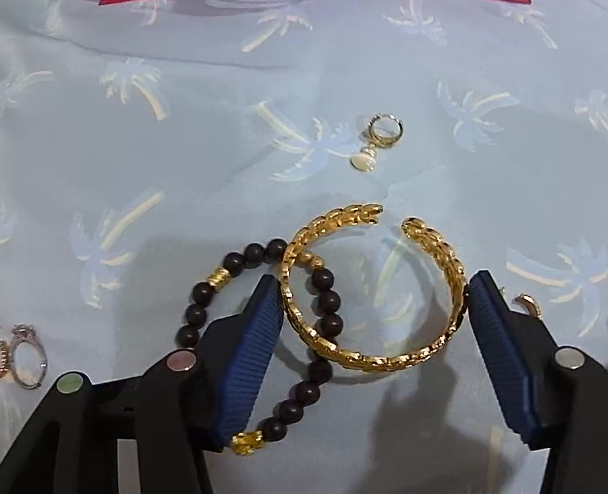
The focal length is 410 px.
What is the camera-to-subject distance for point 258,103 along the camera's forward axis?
18.1 centimetres

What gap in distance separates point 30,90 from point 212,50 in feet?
0.384

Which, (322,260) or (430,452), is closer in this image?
(430,452)

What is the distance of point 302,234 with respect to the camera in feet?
0.464

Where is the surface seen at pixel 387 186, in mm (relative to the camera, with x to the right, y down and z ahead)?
(34, -24, 160)

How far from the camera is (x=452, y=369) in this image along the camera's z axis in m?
0.127

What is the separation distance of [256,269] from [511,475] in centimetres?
11.5

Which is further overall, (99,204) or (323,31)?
(323,31)

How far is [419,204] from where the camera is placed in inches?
6.13

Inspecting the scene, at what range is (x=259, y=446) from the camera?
11.6 centimetres

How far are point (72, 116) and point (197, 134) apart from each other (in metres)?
0.077

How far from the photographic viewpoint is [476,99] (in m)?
0.181

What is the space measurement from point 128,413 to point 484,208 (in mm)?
145

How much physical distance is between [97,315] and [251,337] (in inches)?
2.98

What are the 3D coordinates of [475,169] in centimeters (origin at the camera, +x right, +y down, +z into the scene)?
(7.4, -3.3, 16.3)

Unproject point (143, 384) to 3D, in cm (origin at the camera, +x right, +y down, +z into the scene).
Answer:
(-3.5, 3.0, 7.9)

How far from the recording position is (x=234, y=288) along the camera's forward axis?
143mm

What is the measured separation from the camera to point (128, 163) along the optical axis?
0.549ft

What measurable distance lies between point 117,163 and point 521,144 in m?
0.189

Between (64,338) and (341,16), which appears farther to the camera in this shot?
(341,16)

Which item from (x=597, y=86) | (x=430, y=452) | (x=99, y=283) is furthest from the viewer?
(x=597, y=86)

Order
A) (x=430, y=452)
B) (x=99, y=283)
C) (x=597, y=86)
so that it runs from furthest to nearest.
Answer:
(x=597, y=86), (x=99, y=283), (x=430, y=452)

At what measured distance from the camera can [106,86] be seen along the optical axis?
0.188 meters
